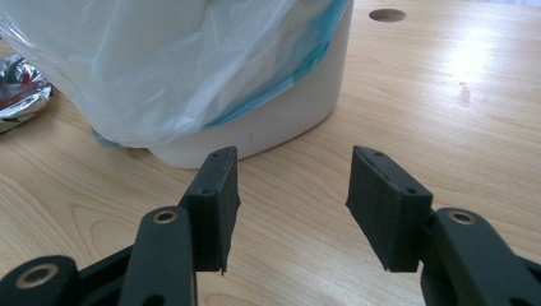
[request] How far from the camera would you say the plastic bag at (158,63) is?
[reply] 0.13 m from the camera.
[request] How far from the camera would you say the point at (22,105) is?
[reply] 0.26 m from the camera.
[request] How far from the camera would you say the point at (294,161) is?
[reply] 0.21 m from the camera.
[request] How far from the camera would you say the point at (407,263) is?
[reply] 0.08 m from the camera.
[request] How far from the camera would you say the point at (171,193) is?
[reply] 0.20 m from the camera.
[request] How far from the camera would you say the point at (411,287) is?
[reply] 0.14 m from the camera.
